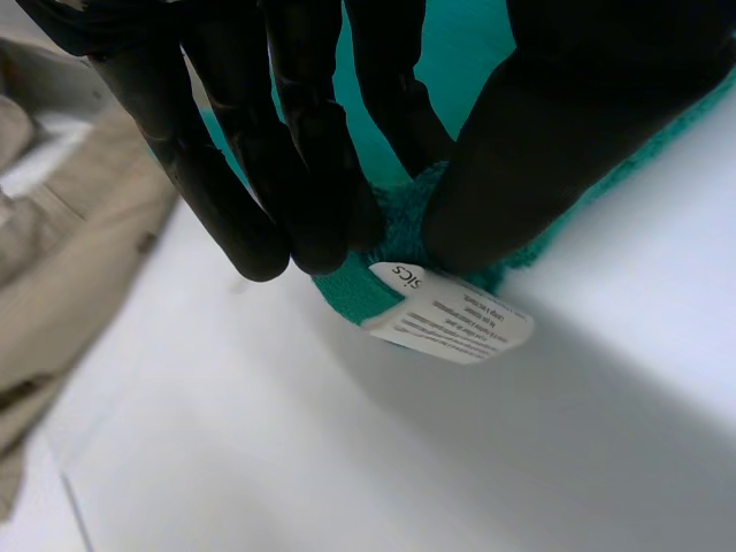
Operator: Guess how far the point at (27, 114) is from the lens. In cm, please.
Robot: 37.1 cm.
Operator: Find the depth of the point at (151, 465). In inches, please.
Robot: 10.7 in.
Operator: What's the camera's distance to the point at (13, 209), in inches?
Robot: 12.5 in.
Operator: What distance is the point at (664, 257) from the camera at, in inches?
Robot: 8.4 in.
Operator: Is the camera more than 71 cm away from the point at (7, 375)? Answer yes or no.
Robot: No.
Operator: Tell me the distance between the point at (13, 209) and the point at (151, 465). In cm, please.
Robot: 20.8 cm.
